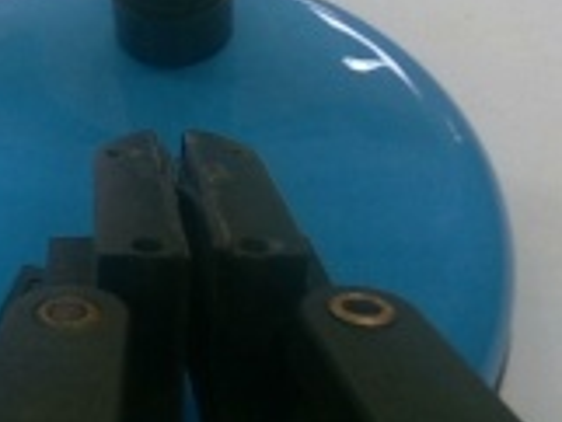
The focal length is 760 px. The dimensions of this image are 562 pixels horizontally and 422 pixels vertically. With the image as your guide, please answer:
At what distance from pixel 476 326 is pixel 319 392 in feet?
0.192

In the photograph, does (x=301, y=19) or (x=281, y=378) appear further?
(x=301, y=19)

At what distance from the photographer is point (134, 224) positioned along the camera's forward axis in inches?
3.28

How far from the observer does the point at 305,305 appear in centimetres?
7.7

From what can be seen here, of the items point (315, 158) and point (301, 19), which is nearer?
point (315, 158)

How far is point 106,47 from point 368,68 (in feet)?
0.170

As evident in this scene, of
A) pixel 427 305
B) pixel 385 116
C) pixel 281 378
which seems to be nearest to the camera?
pixel 281 378

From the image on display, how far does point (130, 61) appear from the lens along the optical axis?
0.149 meters

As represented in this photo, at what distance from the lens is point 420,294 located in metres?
0.125

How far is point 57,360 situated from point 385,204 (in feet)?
0.259

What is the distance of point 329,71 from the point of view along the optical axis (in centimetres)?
15.3

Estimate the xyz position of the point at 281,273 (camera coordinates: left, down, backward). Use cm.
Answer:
(0.0, 0.6, -8.0)

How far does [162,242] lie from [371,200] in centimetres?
6.0

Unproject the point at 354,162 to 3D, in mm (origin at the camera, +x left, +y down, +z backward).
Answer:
(-12, -9, -139)

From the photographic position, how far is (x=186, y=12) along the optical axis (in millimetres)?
142

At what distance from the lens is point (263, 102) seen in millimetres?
146

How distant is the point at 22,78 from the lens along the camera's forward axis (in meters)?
0.143

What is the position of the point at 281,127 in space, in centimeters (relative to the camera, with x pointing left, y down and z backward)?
(0.1, -1.5, -14.2)

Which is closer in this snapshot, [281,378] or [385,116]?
[281,378]

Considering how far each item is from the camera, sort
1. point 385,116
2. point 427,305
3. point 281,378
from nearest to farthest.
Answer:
point 281,378 → point 427,305 → point 385,116

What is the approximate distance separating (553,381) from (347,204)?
47mm

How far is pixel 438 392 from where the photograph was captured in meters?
0.067
